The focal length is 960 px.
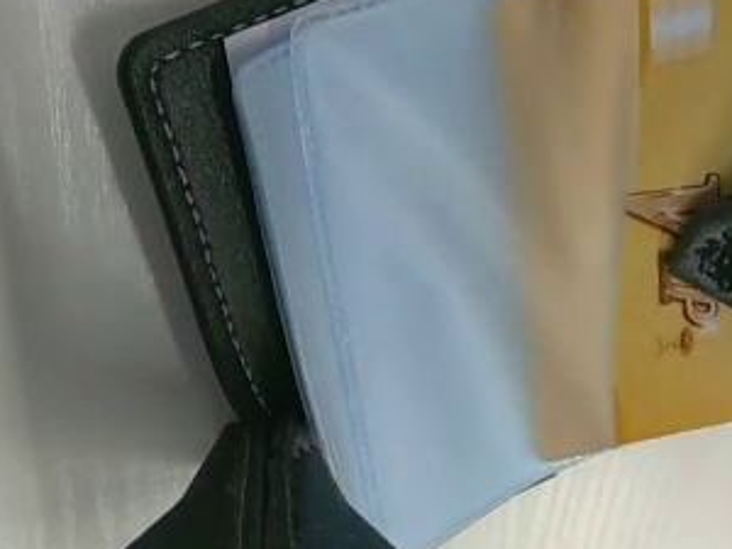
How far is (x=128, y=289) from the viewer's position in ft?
0.422

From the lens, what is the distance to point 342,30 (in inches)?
5.02

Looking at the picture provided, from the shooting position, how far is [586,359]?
0.542 feet

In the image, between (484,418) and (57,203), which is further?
(484,418)

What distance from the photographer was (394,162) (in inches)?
5.47

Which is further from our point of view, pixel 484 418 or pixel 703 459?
pixel 703 459

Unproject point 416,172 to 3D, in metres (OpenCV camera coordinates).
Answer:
(0.007, -0.015, 0.142)

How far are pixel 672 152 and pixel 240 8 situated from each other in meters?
0.071

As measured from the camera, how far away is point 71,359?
12.9cm

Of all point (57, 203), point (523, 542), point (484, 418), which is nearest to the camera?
point (57, 203)

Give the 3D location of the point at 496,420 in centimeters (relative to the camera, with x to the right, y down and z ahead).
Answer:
(2.2, 2.5, 16.5)

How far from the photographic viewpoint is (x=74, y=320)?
0.127m

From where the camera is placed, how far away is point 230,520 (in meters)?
0.099

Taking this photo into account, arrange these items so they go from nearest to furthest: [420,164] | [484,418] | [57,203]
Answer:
[57,203] < [420,164] < [484,418]

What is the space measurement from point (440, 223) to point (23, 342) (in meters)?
0.064

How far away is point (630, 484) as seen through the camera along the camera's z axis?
0.661ft

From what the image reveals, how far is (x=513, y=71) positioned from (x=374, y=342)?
4.5 centimetres

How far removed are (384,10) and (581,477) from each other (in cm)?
10.6

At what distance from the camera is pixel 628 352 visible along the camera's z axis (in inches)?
6.55

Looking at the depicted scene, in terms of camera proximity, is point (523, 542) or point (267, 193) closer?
point (267, 193)

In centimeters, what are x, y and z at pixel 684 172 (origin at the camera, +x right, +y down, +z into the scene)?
(4.9, -1.6, 15.4)

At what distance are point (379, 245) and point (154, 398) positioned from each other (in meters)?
0.040

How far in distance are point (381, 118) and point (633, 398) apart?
71mm
